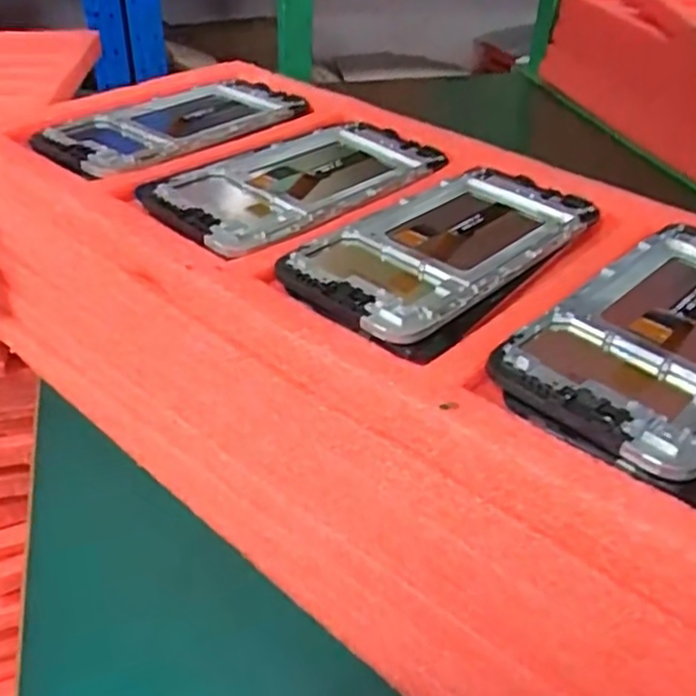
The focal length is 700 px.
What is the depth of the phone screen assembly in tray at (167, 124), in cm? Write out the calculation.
Edges: (50, 159), (293, 95)
True size ≈ 15.1 cm
Size in the image = √((293 − 50)² + (159 − 95)²) = 251 px
Depth = focal length × true size / size in the image = 700 × 15.1 / 251 = 42.1 cm
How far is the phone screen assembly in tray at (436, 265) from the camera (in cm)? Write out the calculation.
Edges: (331, 318), (589, 202)
True size ≈ 12.7 cm
Size in the image = √((589 − 331)² + (318 − 202)²) = 283 px
Depth = focal length × true size / size in the image = 700 × 12.7 / 283 = 31.4 cm
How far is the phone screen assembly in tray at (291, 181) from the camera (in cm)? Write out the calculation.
Edges: (174, 227), (431, 147)
True size ≈ 13.8 cm
Size in the image = √((431 − 174)² + (227 − 147)²) = 269 px
Depth = focal length × true size / size in the image = 700 × 13.8 / 269 = 35.9 cm
